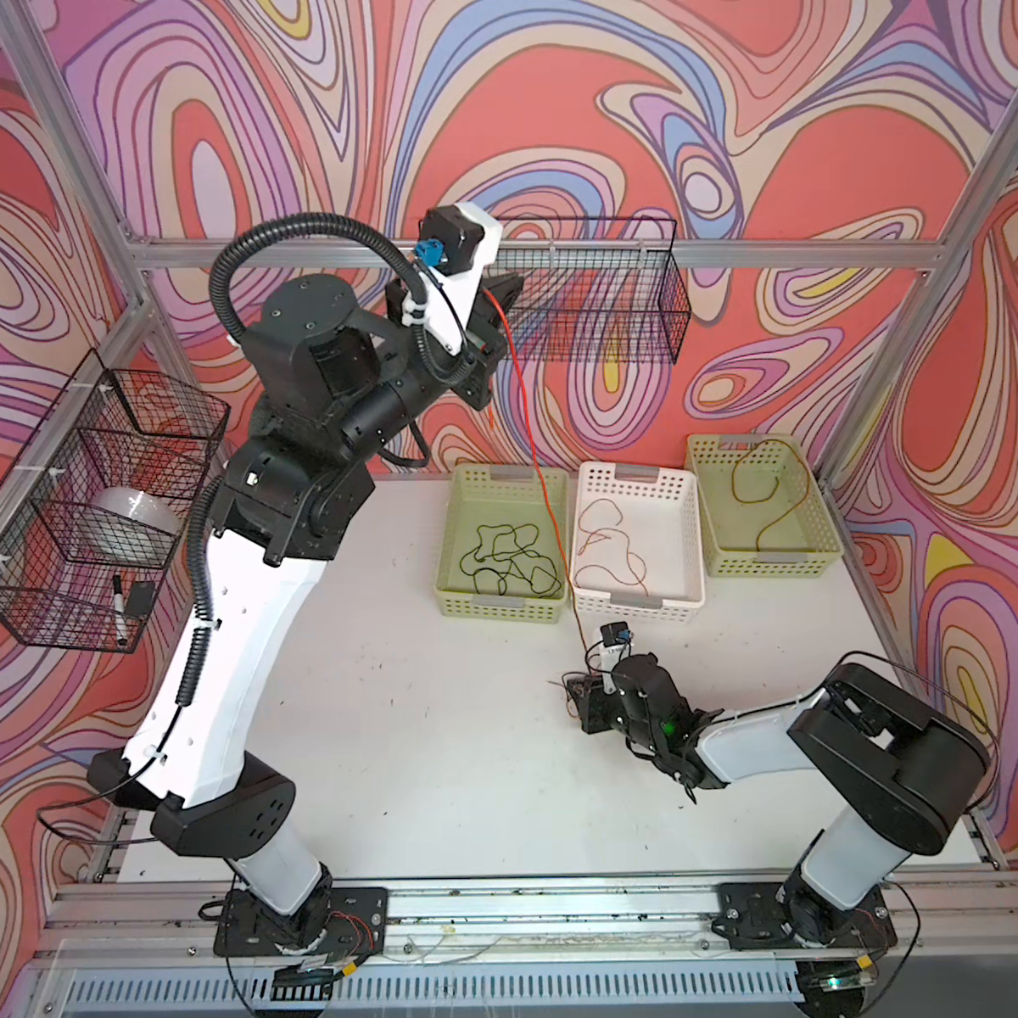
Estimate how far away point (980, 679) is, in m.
0.874
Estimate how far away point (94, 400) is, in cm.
80.0
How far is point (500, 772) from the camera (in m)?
0.865
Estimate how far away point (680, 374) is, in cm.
112.9
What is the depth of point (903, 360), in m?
1.063
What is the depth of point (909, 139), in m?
0.839
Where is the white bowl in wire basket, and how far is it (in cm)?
(146, 513), 74.5 cm
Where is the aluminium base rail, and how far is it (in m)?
(645, 922), 0.758 m
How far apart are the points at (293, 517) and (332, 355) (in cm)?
10.1
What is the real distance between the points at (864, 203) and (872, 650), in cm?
68.2
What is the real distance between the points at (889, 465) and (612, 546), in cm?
50.4
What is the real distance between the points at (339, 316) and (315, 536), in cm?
13.9
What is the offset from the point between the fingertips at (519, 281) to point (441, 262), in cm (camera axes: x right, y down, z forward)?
-5.2, 3.8, -12.0
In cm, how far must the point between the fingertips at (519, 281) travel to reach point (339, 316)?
20.2
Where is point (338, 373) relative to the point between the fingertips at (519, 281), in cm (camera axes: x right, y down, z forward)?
-11.4, 10.9, -12.8
